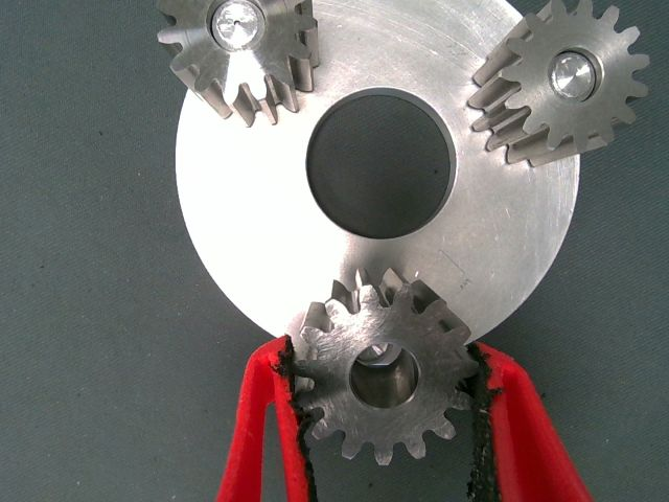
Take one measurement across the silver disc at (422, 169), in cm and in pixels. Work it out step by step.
Actual span ≈ 13.5 cm
Edge pixels: (177, 169), (578, 169)
Span in the image = 578 - 177 = 401 px
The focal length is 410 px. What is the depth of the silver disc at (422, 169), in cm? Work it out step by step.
Distance = focal length * actual span / span in the image = 410 * 13.5 / 401 = 13.8 cm
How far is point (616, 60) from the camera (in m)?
0.11
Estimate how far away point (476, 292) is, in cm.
13.9
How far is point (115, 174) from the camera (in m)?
0.14
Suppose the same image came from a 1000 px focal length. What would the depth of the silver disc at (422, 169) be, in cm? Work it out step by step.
Distance = focal length * actual span / span in the image = 1000 * 13.5 / 401 = 33.7 cm
